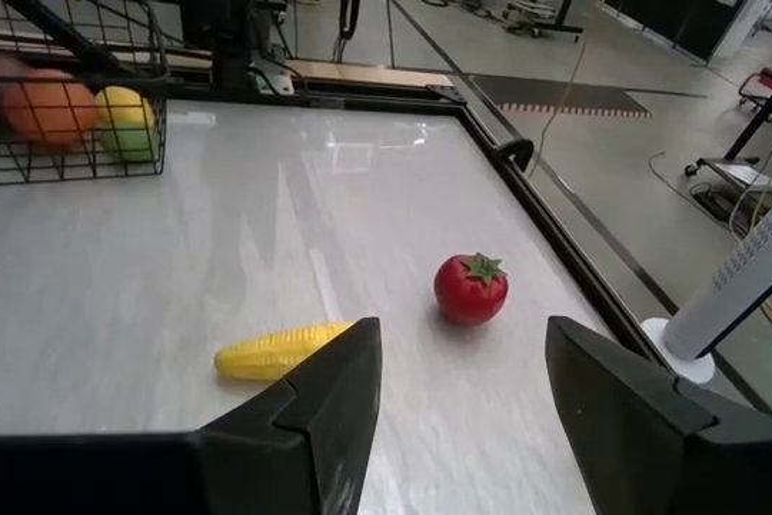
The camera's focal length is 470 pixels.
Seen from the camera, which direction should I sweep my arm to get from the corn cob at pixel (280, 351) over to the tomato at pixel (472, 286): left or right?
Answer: right
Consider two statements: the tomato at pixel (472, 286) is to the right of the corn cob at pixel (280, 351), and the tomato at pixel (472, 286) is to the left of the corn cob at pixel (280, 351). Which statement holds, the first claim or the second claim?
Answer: the first claim
